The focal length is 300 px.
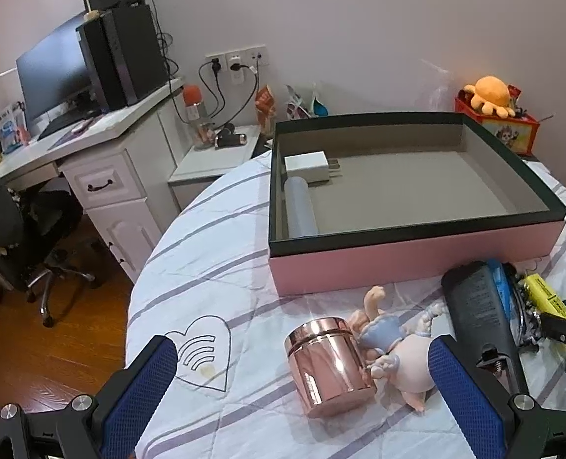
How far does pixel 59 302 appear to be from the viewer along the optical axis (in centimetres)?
125.2

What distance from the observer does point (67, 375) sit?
93.3 cm

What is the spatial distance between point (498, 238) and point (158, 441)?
1.012 ft

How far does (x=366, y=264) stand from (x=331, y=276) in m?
0.029

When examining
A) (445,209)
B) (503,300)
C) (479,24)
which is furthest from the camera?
(479,24)

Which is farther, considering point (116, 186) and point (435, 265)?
point (116, 186)

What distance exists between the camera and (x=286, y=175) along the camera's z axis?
354 mm

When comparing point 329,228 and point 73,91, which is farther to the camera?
point 73,91

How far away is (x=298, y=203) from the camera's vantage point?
297 mm

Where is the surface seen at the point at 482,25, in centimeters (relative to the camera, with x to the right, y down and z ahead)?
(77.5, -84.5, 81.7)

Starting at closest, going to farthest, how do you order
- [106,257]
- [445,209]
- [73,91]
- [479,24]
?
[445,209]
[479,24]
[73,91]
[106,257]

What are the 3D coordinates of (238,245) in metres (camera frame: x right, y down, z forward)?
(-0.044, 0.015, 0.299)

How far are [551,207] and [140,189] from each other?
3.227ft

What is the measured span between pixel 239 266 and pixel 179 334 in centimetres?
8.3

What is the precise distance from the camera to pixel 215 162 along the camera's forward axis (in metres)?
1.063

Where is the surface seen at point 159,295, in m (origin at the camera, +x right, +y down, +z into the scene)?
(-0.116, 0.060, 0.264)

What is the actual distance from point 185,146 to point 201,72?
0.321m

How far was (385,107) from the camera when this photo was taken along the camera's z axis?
1.137m

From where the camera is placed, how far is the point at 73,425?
0.051m

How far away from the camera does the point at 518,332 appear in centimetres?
17.6

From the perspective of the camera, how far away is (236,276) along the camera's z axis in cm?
26.8

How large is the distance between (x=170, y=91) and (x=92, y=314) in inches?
40.50

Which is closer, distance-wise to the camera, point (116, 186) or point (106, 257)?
point (116, 186)
